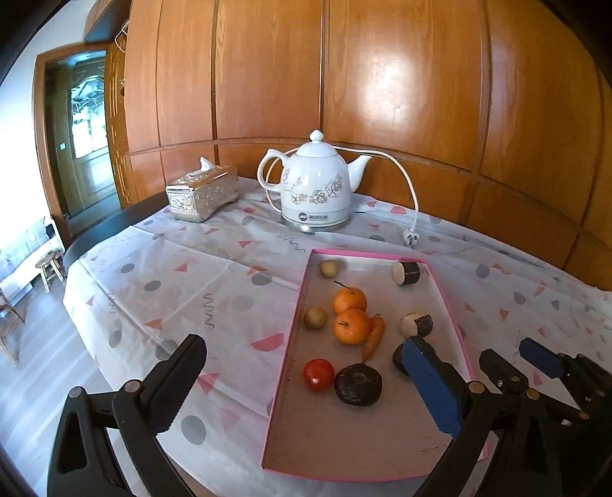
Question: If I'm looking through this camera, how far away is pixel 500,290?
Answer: Approximately 31.7 cm.

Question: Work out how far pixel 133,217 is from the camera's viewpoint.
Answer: Approximately 61.8 cm.

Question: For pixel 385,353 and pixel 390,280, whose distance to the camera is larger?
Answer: Pixel 390,280.

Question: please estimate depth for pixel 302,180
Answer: I'd say 41.2 cm.

